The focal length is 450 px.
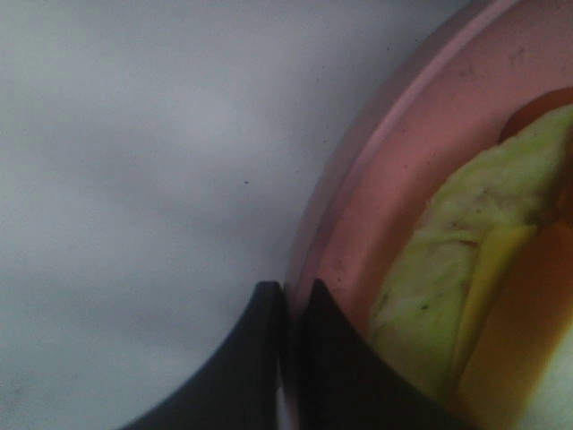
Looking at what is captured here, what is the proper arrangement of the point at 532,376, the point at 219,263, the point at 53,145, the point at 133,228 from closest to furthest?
the point at 532,376 → the point at 53,145 → the point at 133,228 → the point at 219,263

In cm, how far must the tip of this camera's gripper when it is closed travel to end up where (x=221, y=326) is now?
15.1

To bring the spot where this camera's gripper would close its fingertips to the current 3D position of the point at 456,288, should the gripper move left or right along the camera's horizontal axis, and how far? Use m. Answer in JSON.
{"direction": "right", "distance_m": 0.043}

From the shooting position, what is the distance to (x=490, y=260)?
0.364 feet

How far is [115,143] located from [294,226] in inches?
4.03

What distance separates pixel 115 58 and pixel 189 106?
0.036 m

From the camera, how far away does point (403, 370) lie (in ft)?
0.394

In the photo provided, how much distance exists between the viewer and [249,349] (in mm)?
82

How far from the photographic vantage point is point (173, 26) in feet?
0.635

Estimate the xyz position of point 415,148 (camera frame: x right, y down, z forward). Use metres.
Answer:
(0.031, -0.012, 0.107)

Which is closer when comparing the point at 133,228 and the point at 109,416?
the point at 133,228

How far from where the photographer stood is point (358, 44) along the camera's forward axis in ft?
0.724

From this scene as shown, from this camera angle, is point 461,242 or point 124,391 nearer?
point 461,242

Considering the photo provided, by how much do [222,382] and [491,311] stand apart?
72mm

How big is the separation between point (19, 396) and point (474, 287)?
23.7cm

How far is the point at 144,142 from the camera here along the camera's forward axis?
0.207 m

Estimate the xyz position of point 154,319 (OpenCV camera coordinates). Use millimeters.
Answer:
(-71, 66, 244)

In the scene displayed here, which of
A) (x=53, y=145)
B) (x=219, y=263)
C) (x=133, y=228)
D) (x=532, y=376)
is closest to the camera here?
(x=532, y=376)

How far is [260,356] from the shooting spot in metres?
0.080

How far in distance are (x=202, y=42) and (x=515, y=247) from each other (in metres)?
0.152

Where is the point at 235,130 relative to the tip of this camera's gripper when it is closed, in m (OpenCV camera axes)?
(-0.025, -0.064, 0.098)

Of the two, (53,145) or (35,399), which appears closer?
(53,145)

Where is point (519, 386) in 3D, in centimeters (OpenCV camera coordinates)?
(5.3, 4.3, 10.2)

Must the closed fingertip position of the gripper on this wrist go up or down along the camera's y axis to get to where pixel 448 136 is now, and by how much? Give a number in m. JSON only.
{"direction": "up", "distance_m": 0.046}

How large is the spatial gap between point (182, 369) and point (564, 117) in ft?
0.765

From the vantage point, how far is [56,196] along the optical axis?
204 millimetres

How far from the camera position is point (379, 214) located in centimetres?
11.2
